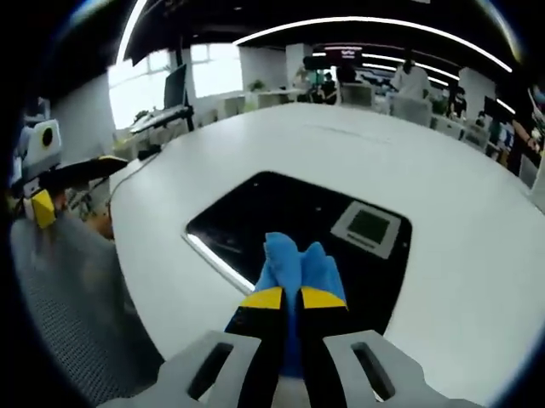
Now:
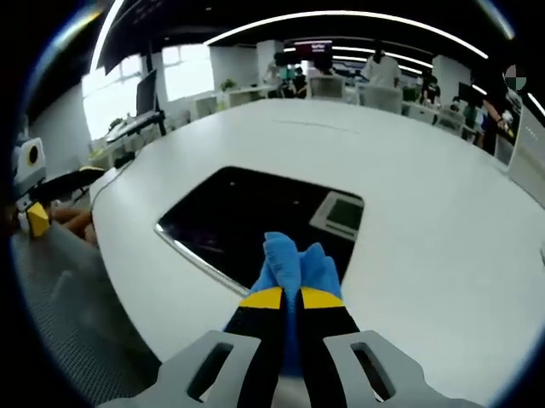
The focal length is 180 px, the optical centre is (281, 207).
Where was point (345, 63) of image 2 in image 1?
[374, 71]
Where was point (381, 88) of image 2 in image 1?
[410, 99]
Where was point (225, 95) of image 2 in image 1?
[253, 96]
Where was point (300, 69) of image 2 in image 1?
[329, 74]
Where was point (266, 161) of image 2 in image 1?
[300, 167]
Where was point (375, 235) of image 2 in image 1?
[408, 256]
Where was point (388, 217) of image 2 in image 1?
[421, 237]
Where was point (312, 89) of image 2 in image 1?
[341, 96]
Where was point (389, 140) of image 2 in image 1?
[421, 155]
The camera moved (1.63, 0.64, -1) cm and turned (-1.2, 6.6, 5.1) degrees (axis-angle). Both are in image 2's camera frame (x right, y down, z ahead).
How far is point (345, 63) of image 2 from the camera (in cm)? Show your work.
Match in image 1: (374, 71)
Lens distortion: too large to triangulate
Depth ≈ 428.8 cm
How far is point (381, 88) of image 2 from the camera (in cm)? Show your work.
Match in image 1: (410, 99)
Lens distortion: too large to triangulate
Depth ≈ 116.2 cm
